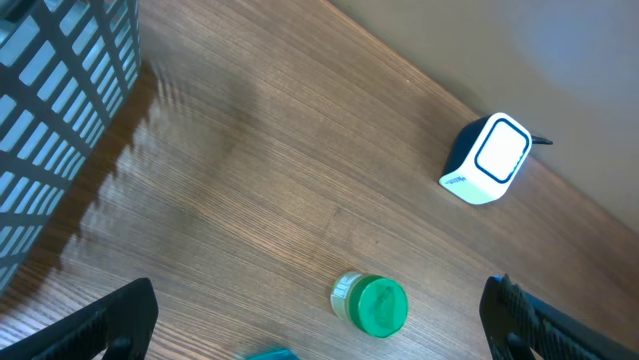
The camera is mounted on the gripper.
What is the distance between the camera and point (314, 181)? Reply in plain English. The distance between the lens and point (314, 181) is 45.2 cm.
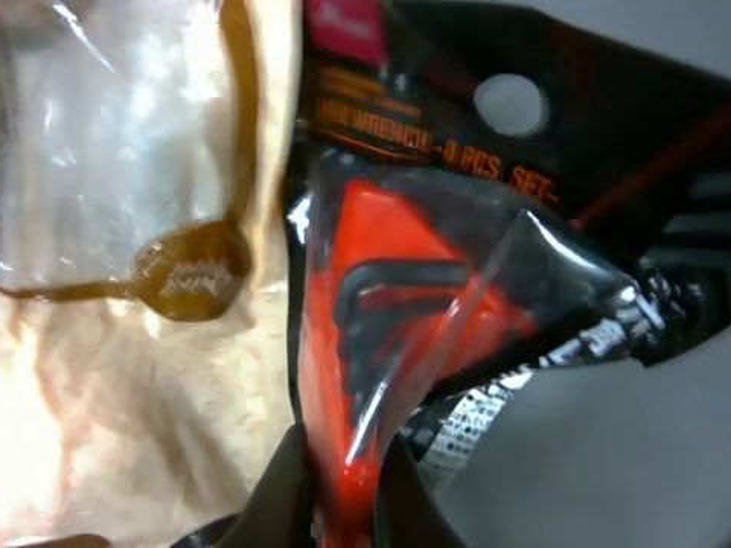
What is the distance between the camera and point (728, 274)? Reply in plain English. The distance between the lens and point (728, 274) is 11.2 cm.
